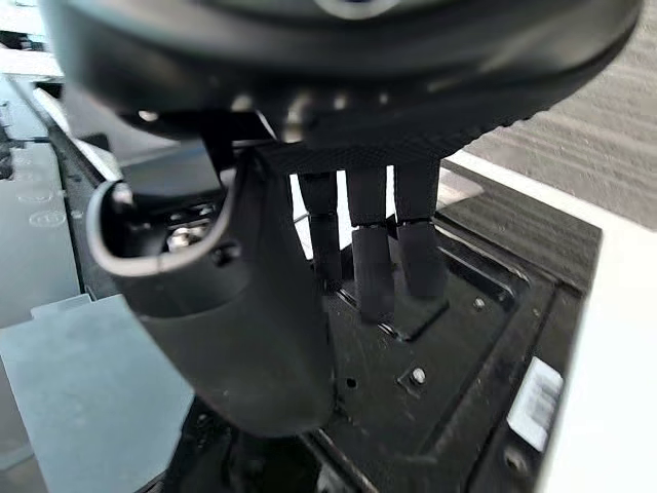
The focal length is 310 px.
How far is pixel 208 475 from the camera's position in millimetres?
110

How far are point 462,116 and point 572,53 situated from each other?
1.7 centimetres

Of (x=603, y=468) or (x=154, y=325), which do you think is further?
(x=603, y=468)

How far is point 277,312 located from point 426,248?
8.5 centimetres

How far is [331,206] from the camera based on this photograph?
0.138 meters

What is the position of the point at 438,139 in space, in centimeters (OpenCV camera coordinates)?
(2.5, -2.7, 7.4)

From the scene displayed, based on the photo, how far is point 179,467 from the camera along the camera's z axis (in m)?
0.115

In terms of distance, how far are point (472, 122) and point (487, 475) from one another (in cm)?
11.9

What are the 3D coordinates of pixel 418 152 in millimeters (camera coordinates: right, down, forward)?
(25, -29, 90)

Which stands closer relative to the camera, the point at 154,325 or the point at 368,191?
the point at 154,325

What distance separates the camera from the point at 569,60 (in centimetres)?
4.6

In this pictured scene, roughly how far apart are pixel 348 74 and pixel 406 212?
8.7cm

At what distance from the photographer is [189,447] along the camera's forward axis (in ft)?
0.382

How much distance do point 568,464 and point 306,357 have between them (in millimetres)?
120

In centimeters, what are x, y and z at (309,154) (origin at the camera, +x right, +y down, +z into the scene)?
(-0.7, -2.7, 8.6)

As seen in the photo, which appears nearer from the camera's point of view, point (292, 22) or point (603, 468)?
point (292, 22)

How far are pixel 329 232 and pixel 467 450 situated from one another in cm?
10.1

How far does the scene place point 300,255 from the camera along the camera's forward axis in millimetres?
66

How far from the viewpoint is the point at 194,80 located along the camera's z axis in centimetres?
4.3

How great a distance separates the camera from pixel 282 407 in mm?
71

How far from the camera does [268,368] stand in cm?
6.1
